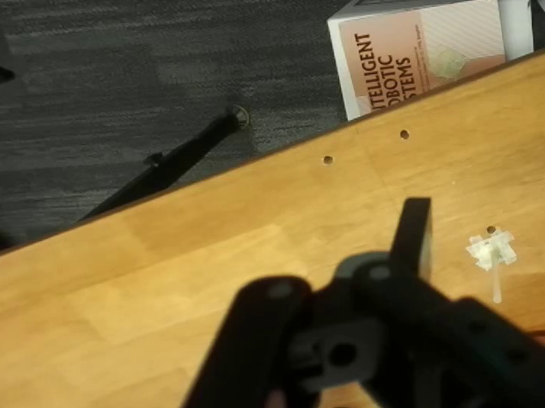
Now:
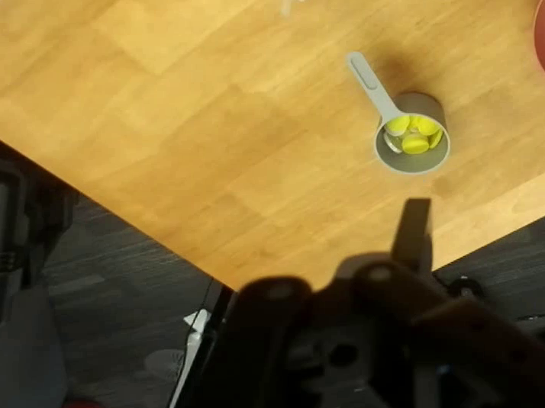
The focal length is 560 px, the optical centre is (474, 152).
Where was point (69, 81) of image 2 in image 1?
[25, 333]
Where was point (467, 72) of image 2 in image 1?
hidden
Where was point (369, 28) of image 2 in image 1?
hidden
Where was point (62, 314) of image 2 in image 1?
out of view
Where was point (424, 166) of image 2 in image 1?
out of view
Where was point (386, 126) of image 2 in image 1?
out of view
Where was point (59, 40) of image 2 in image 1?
[32, 301]
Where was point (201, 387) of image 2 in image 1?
on the gripper
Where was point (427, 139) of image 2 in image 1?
out of view
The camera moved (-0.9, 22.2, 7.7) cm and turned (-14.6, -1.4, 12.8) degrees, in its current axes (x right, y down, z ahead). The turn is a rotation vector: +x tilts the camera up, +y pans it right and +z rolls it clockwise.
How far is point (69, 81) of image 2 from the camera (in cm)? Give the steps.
Same point in image 1: (25, 333)
Lens distortion: small
Corrected for the turn = (25, 333) rotated by (14.6, 1.4, -12.8) degrees = (107, 268)
Disparity in y = 268 - 81 = 187 px
Pixels from centre = 268 - 152 = 116 px
Depth = (focal length * move down - pixels from centre * move ahead) / disparity = (560 * 22.2 - 116 * 7.7) / 187 = (12432 - 893.2) / 187 = 11538.8 / 187 = 61.7 cm
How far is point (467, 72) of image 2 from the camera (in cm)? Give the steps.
Same point in image 1: hidden, so can't triangulate
Depth by eye: about 64.3 cm
